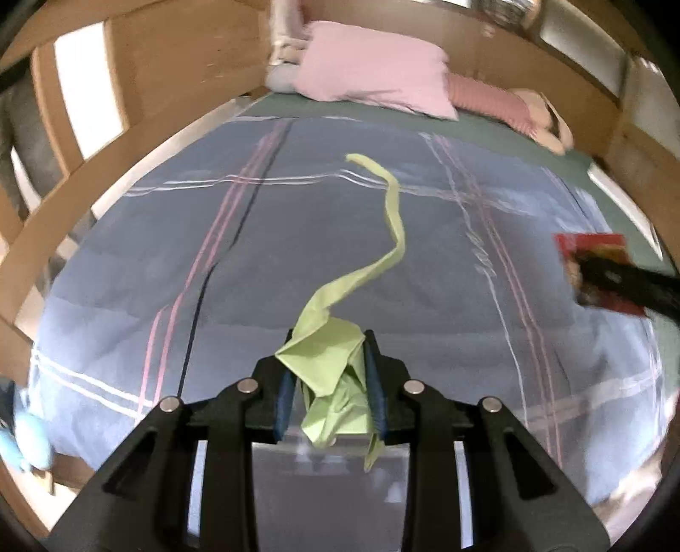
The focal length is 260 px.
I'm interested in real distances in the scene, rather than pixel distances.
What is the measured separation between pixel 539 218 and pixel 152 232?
58.1 centimetres

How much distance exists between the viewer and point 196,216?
0.945 ft

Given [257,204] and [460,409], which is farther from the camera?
[257,204]

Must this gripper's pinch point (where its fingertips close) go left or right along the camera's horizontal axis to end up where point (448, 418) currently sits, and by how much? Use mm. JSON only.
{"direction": "right", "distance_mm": 34}

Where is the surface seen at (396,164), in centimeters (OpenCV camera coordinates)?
(10.6, -17.3, 38.2)

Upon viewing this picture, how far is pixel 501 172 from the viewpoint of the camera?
16.33 inches

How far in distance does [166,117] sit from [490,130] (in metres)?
0.875

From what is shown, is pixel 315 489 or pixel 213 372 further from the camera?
pixel 213 372

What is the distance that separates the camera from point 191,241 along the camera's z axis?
261 mm

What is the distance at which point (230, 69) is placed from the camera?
51.8cm

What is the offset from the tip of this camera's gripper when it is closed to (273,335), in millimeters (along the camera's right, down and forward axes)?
(-44, 14, 69)

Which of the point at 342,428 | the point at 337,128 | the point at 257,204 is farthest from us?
the point at 337,128

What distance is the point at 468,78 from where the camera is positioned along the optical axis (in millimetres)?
685

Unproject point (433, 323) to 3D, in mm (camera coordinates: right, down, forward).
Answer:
(90, 43, 210)

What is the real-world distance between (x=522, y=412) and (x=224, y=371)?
0.823 feet

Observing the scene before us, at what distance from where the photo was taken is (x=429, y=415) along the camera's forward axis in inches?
2.43

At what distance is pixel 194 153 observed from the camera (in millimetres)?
406

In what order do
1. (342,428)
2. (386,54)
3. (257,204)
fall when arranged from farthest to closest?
1. (386,54)
2. (257,204)
3. (342,428)

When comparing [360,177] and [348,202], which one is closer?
[348,202]

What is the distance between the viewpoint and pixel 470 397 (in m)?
0.168

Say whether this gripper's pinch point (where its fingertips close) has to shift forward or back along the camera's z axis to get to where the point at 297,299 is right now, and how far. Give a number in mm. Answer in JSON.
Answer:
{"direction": "forward", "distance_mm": 91}

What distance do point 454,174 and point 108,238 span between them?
543 millimetres

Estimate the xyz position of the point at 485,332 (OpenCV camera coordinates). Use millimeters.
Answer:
(143, 54, 204)

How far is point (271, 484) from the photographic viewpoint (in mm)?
129

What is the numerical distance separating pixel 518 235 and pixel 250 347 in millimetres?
358

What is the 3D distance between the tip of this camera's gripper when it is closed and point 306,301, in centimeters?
9.3

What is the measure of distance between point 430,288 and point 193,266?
0.766 ft
